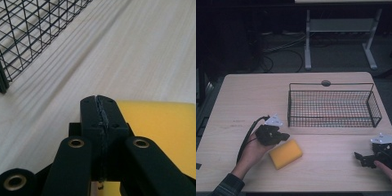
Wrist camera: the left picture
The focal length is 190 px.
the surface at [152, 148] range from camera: 7.1 centimeters
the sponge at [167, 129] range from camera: 13.6 centimeters
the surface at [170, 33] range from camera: 22.0 centimeters
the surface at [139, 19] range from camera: 22.0 centimeters
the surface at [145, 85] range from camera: 18.2 centimeters
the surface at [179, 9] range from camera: 24.2 centimeters
